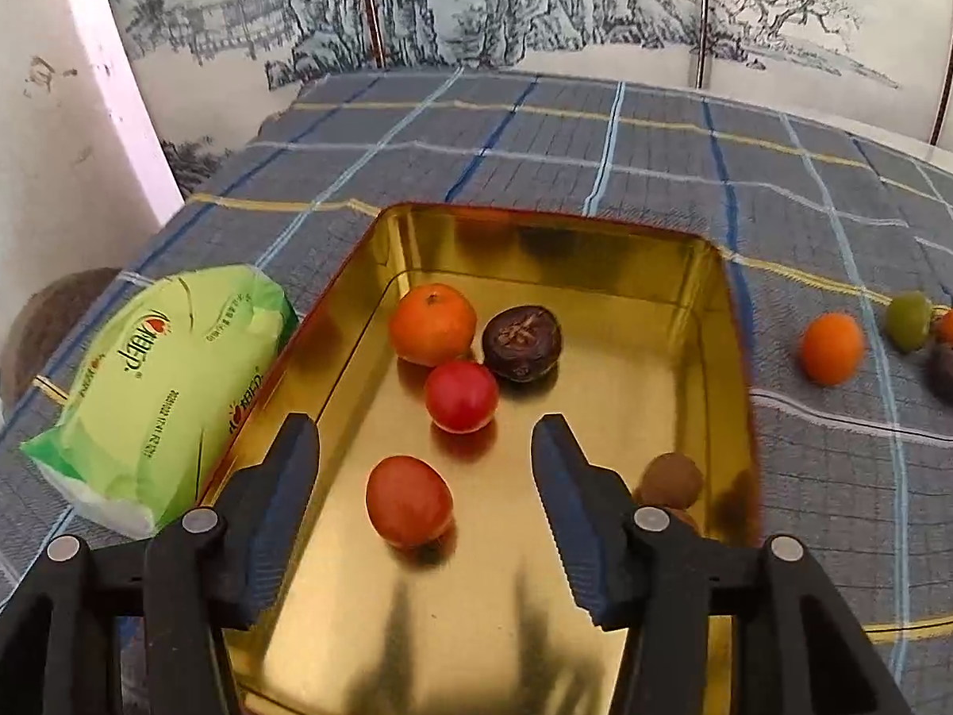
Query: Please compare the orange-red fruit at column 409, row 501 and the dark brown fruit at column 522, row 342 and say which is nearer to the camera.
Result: The orange-red fruit
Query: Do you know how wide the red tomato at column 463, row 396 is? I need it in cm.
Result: 3 cm
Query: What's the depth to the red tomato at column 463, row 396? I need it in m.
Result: 0.19 m
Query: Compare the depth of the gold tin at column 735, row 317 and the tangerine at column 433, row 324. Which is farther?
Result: The tangerine
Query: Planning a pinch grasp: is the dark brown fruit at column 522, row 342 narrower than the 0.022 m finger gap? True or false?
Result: False
